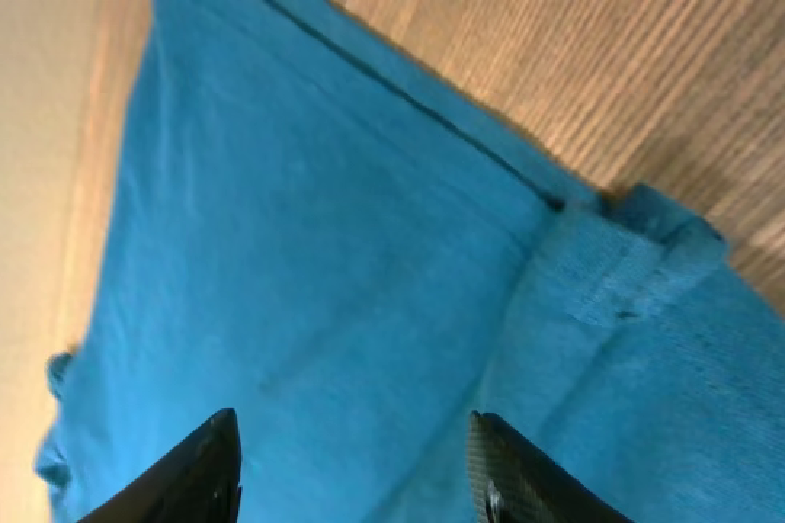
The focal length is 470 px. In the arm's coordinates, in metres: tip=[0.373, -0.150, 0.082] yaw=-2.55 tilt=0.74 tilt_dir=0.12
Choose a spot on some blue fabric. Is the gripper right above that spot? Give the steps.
Blue fabric: at (374, 278)
Where the gripper would land: (531, 335)
Offset right in the image ~ -0.070 m
Offset up in the image ~ 0.014 m
Image right, in the arm's axes = (cos(yaw), sin(yaw)) = (cos(-2.55), sin(-2.55)) = (-0.830, -0.558)
Image up, in the arm's axes = (-sin(yaw), cos(yaw)) = (0.558, -0.830)
Move = offset right * image right + offset up * image up = -0.070 * (-0.830, -0.558) + 0.014 * (0.558, -0.830) = (0.066, 0.027) m
Target = tip + move = (0.373, -0.150) + (0.066, 0.027) = (0.439, -0.123) m
Length of the move = sqrt(0.066**2 + 0.027**2) = 0.071 m
Lined up (within 0.02 m)? 0.071 >= 0.02, so no
